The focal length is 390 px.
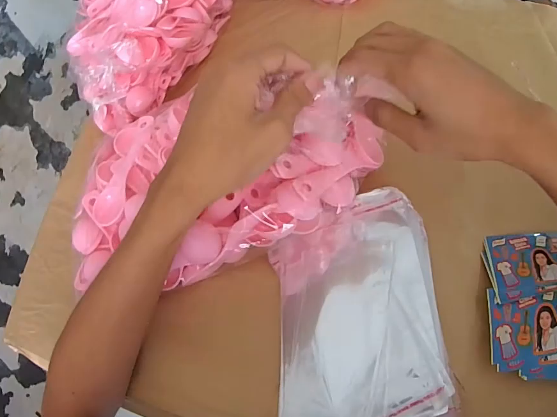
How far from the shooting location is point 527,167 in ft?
0.704

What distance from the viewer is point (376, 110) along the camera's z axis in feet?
0.863

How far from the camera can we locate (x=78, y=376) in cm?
25.8

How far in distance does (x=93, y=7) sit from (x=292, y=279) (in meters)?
0.388

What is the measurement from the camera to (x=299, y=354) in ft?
0.951

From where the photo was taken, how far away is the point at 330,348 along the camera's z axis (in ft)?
0.912

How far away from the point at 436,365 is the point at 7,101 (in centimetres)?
104.8

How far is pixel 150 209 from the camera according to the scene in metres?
0.245

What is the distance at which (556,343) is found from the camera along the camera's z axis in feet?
0.759

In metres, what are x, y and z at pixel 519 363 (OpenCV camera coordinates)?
(0.182, 0.116, 0.238)

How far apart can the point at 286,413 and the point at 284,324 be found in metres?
0.073

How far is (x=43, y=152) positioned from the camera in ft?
3.096

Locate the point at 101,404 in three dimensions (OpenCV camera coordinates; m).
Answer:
(-0.141, 0.165, 0.272)

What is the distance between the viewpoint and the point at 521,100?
0.209 meters

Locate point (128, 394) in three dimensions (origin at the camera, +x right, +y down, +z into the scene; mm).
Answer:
(-130, 169, 307)
